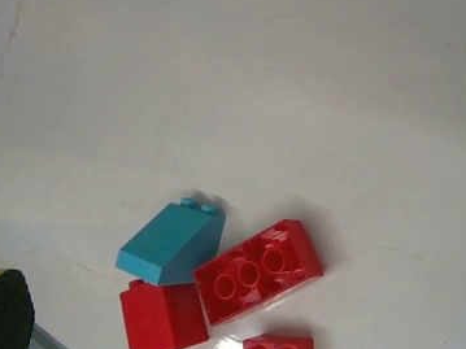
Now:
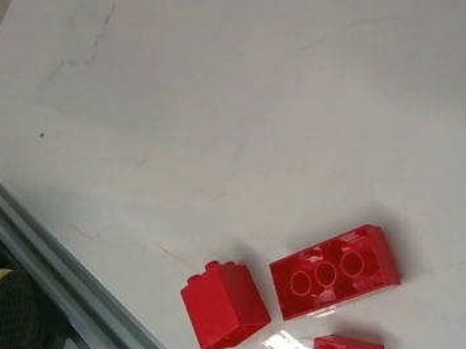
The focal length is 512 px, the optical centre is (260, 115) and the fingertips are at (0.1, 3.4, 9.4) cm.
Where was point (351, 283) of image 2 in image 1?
[274, 280]
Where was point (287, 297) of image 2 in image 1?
[213, 302]
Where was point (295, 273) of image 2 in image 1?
[219, 276]
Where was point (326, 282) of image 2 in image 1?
[250, 282]
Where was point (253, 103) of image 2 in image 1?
[167, 107]
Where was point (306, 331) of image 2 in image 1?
[235, 334]
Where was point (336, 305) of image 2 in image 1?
[262, 304]
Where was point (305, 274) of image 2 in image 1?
[229, 276]
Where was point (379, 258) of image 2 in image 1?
[300, 252]
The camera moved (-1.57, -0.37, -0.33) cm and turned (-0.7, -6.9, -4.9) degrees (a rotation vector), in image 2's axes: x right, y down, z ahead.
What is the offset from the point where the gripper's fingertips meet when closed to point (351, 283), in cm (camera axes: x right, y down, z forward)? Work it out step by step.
Same point in image 1: (274, 280)
Lens distortion: small
Corrected for the turn = (274, 280) rotated by (0.7, 6.9, 4.9) degrees = (322, 278)
Disparity in x = 322 − 351 = -29 px
Pixels from centre = 322 − 260 = 62 px
Depth = (focal length × move right − pixels from centre × move ahead) ÷ disparity = (512 × (-1.57) − 62 × (-0.33)) ÷ (-29) = (-803.84 − (-20.46)) ÷ (-29) = -783.38 ÷ (-29) = 27.0 cm
Right of the camera = (x − centre x) × depth ÷ focal length = (351 − 260) × 27.0 ÷ 512 = 4.8 cm
Down from the camera = (y − centre y) × depth ÷ focal length = (283 − 115) × 27.0 ÷ 512 = 8.9 cm
From the fingertips = (right, down, depth) − fingertips = (4.8, 8.9, 27.0) − (0.1, 3.4, 9.4) = (4.7, 5.5, 17.6) cm
Between the fingers? no
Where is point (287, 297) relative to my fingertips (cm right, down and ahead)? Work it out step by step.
Same point in image 1: (213, 302)
Lens distortion: small
Corrected for the turn = (213, 302) rotated by (0.7, 6.9, 4.9) degrees = (259, 292)
Disparity in x = 259 − 287 = -28 px
Pixels from centre = 259 − 260 = -1 px
Depth = (focal length × move right − pixels from centre × move ahead) ÷ disparity = (512 × (-1.57) − (-1) × (-0.33)) ÷ (-28) = (-803.84 − 0.33) ÷ (-28) = -804.17 ÷ (-28) = 28.7 cm
Right of the camera = (x − centre x) × depth ÷ focal length = (287 − 260) × 28.7 ÷ 512 = 1.5 cm
Down from the camera = (y − centre y) × depth ÷ focal length = (297 − 115) × 28.7 ÷ 512 = 10.2 cm
From the fingertips = (right, down, depth) − fingertips = (1.5, 10.2, 28.7) − (0.1, 3.4, 9.4) = (1.4, 6.8, 19.3) cm
Between the fingers? no
